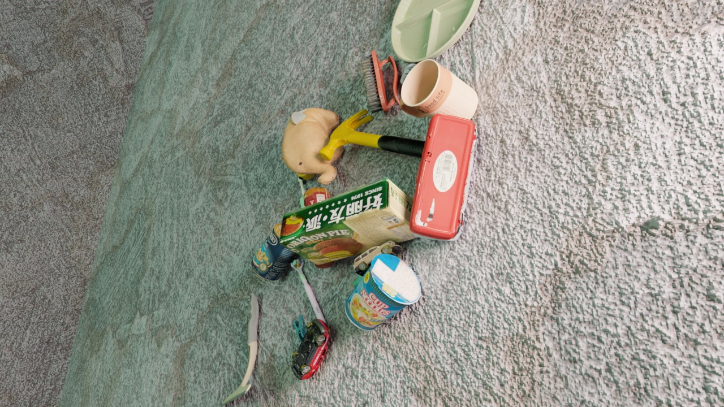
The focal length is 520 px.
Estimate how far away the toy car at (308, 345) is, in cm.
99.1
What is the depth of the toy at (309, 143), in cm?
114.9
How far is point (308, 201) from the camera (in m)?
1.05
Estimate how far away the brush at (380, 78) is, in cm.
105.4
